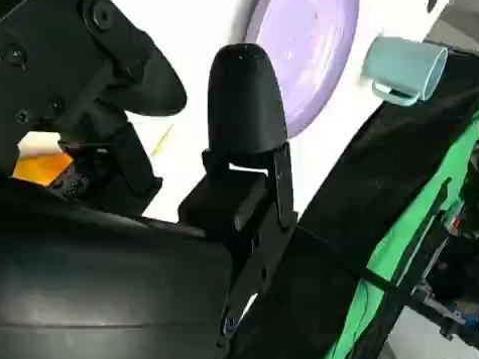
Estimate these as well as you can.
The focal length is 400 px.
closest to lens, the plate at [310, 26] or the mug at [405, 70] ... the plate
the mug at [405, 70] grip opening ... 11.5 cm
